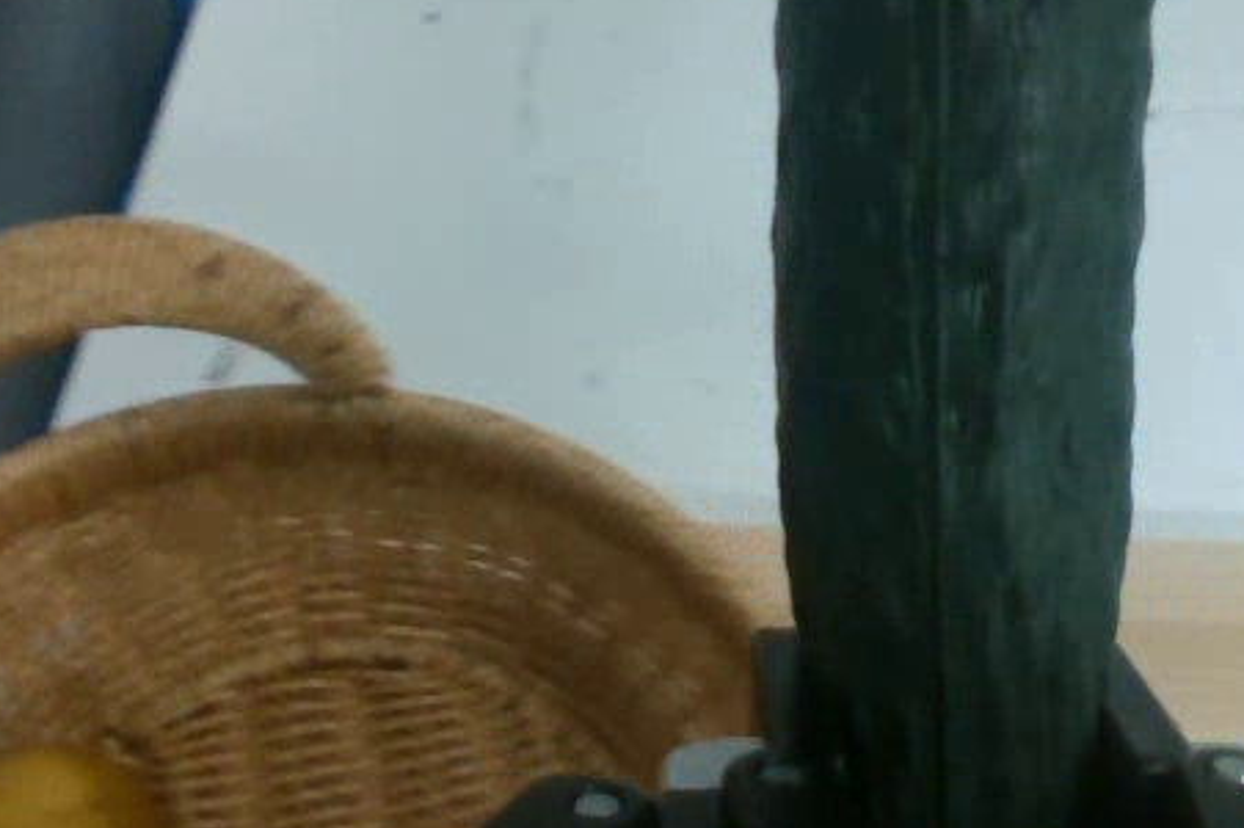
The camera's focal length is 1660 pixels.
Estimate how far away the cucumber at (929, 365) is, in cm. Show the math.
Actual size: about 3.0 cm
Edge pixels: (775, 365), (1131, 367)
Size in the image = sqrt((1131 - 775)^2 + (367 - 365)^2) = 356 px
Distance from the camera = focal length * actual size / size in the image = 1660 * 3.0 / 356 = 14.0 cm
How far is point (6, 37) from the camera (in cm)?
49.6
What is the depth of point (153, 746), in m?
0.40
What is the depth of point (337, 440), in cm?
35.9
